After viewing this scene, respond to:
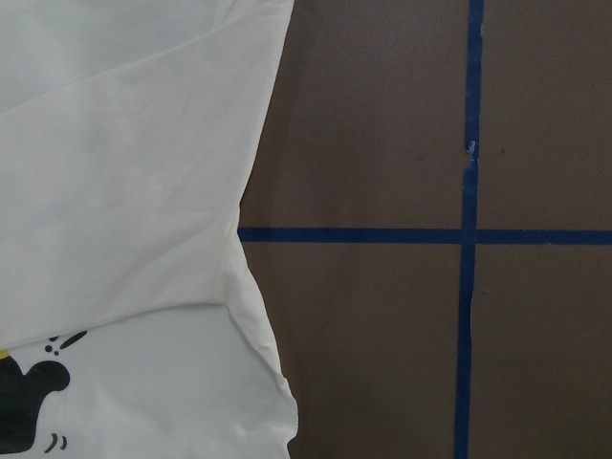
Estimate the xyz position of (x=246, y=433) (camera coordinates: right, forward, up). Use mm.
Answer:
(-41, 296, -138)

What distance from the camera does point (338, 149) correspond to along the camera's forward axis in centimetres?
29.4

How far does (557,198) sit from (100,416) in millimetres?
338

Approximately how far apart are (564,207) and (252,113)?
219mm

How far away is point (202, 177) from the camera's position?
29.2 cm

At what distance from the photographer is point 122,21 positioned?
289mm

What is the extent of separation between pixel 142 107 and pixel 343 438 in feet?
0.86

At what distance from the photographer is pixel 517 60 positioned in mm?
292

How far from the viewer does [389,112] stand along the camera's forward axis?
0.29 meters

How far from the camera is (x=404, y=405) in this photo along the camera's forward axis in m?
0.30

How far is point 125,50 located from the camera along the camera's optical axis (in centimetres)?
29.0

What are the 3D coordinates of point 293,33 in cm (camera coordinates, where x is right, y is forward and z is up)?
(-0.9, 29.0, 12.8)

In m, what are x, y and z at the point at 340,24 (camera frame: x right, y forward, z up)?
(0.022, 0.290, 0.134)

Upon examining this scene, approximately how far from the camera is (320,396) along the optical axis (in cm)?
30.2

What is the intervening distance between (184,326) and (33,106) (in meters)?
0.17

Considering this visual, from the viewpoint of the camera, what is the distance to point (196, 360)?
29.5 cm

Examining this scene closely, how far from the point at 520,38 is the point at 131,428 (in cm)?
36.7

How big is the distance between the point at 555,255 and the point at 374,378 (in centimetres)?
14.8
